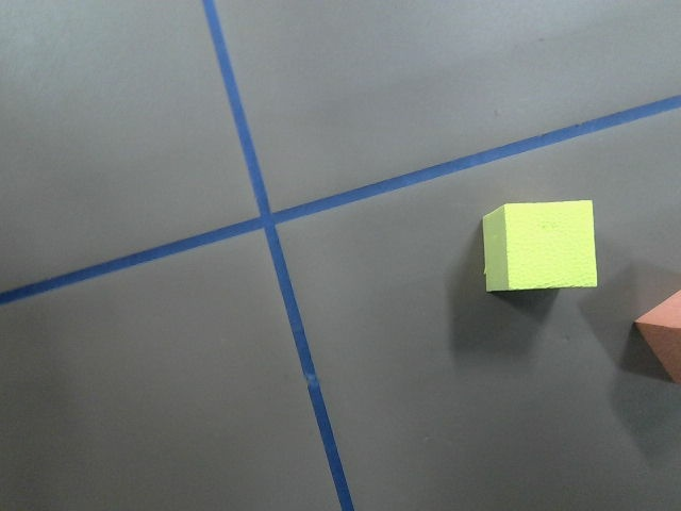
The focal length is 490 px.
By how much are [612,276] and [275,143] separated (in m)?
0.294

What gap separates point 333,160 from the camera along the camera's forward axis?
408 millimetres

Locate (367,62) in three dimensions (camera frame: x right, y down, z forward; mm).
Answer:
(22, -163, 411)

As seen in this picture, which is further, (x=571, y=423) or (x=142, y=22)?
(x=142, y=22)

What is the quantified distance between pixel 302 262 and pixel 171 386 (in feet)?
0.483

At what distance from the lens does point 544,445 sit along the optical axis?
0.392m

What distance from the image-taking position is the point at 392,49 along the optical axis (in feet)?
1.347

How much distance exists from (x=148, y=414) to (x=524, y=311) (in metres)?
0.315

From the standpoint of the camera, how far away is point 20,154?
417mm

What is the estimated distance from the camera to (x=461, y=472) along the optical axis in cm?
39.3

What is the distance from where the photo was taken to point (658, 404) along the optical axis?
39.0cm

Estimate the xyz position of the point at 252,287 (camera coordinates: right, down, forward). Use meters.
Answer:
(-0.072, 0.024, 0.406)

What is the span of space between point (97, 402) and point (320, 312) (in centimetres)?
19.8

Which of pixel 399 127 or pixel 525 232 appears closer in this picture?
pixel 525 232

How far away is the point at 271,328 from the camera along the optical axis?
0.403 metres

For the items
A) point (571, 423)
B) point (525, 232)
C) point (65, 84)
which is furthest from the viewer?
point (65, 84)

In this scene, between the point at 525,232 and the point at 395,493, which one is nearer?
the point at 525,232

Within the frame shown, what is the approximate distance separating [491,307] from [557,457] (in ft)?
0.422

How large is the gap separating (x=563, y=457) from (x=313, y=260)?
0.253 m

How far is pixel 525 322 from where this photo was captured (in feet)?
1.302

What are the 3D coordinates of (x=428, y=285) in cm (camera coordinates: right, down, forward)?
(7.1, 2.2, 40.1)

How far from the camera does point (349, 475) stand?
0.396 meters

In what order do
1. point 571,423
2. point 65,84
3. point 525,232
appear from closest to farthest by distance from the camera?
point 525,232 < point 571,423 < point 65,84
